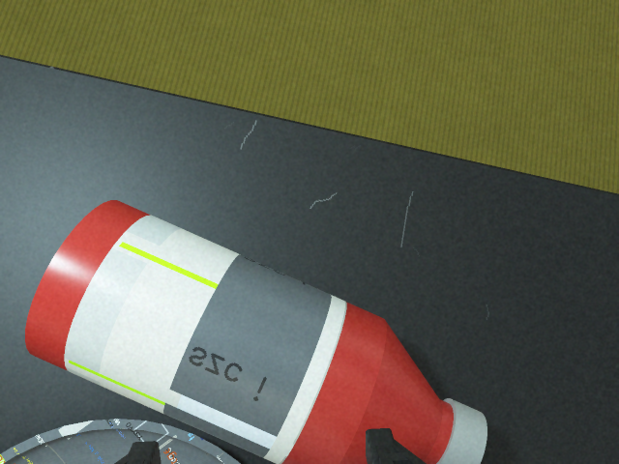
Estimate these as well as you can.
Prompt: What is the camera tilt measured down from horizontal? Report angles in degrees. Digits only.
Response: 76

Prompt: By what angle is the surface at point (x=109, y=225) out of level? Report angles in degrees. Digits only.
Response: 38

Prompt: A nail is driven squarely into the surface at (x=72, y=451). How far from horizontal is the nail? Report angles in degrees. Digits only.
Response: 68

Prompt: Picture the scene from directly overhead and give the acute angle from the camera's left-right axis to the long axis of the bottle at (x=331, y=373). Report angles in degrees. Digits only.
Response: 23

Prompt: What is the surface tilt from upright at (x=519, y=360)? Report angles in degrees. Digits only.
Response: 90

